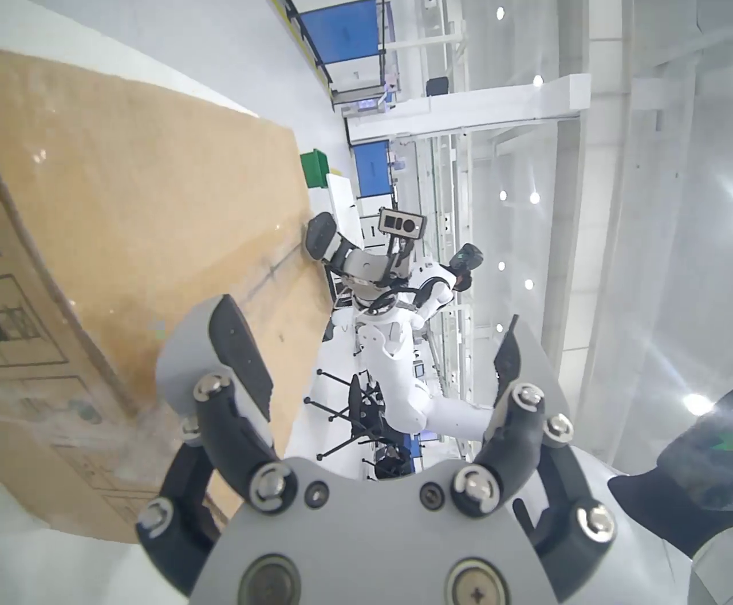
The range from the camera to point (x=149, y=25) is 1.04 m.
The straight-line distance between point (x=602, y=426) and point (x=456, y=112) is 6.29 m.
Seen from the camera, point (x=422, y=187) lies at a depth of 6.23 m.
The real-world distance between point (x=422, y=187) and point (x=404, y=191) is approximately 0.42 m.
In camera coordinates, point (x=404, y=191) has a depth of 6.32 m.
Seen from the camera, point (x=602, y=426) lies at a depth of 4.72 m.
From where the picture was taken, point (x=363, y=521) is about 0.05 m away.
Of point (x=625, y=256) and point (x=456, y=112), the one with the larger depth is point (x=456, y=112).
